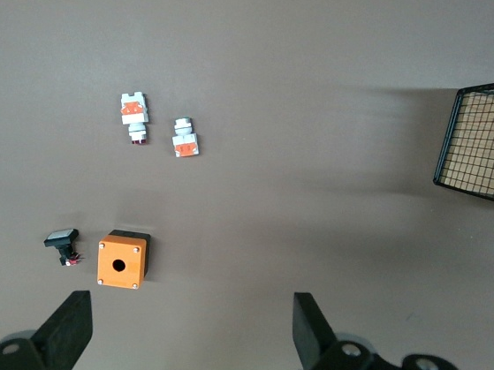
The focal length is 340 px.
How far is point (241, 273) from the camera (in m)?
0.620
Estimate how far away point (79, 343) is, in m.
0.138
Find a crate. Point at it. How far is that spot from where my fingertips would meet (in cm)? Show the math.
Where the fingertips would meet: pixel (192, 311), depth ≈ 16.4 cm
Crate: pixel (465, 165), depth ≈ 54.0 cm
Forward = object depth − fingertip depth = 54.0 − 16.4 = 37.6 cm
Right of the fingertips ≈ 41.0 cm
Down from the fingertips ≈ -8.9 cm
Distance = √(forward² + right² + down²) = √(37.6² + 41.0² + (-8.9)²) = 56.3 cm
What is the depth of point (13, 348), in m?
0.104
